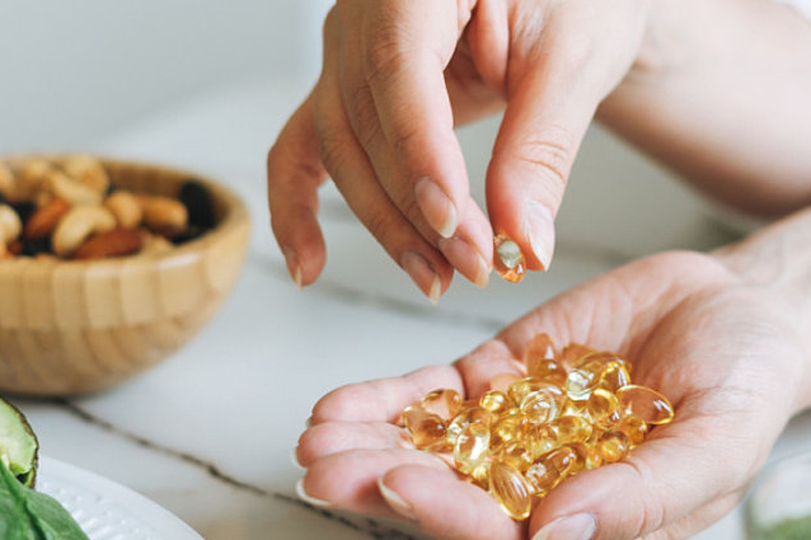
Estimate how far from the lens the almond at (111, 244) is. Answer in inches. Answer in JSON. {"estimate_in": 20.6}
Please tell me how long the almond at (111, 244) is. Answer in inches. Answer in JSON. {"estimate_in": 0.9}
